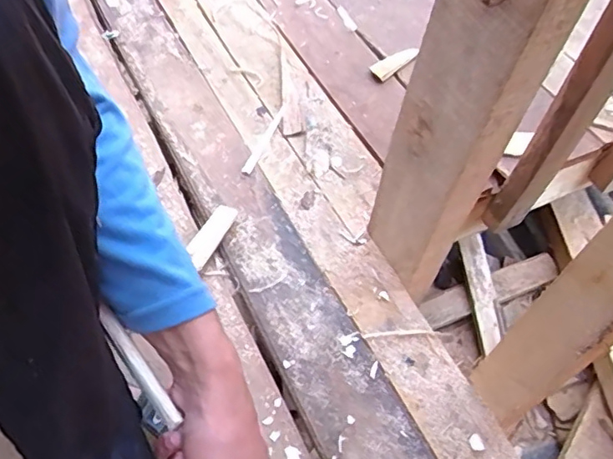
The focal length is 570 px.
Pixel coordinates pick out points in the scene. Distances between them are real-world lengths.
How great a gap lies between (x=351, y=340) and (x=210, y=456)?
0.824 feet

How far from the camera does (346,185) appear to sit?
0.706 metres

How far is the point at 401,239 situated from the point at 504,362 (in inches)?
6.27

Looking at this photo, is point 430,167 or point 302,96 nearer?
point 430,167

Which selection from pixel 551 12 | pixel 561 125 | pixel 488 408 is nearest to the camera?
pixel 551 12

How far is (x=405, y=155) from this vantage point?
52.8 centimetres

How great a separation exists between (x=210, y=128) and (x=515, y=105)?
43.0 centimetres

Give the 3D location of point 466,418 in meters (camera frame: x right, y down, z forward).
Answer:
(0.152, 0.180, 0.539)

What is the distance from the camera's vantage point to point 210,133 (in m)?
0.735

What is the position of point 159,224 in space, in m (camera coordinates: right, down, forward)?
(-0.095, -0.004, 0.368)

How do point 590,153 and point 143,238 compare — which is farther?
point 590,153

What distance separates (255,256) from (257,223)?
44 mm

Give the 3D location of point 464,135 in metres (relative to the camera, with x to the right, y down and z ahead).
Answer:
(0.123, -0.073, 0.442)

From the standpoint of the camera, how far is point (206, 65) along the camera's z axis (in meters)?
0.824

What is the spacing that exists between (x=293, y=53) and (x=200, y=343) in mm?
596

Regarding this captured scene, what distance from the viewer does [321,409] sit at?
0.532 metres

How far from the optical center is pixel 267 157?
0.722 meters

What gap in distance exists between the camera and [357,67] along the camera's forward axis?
84.7 cm

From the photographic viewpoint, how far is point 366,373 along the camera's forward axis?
0.556 metres

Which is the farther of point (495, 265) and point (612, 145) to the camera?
point (495, 265)

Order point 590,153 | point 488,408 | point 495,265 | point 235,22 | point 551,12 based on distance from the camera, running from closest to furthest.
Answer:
point 551,12, point 488,408, point 590,153, point 235,22, point 495,265

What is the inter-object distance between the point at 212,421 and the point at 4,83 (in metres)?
0.252

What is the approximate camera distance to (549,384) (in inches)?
17.75
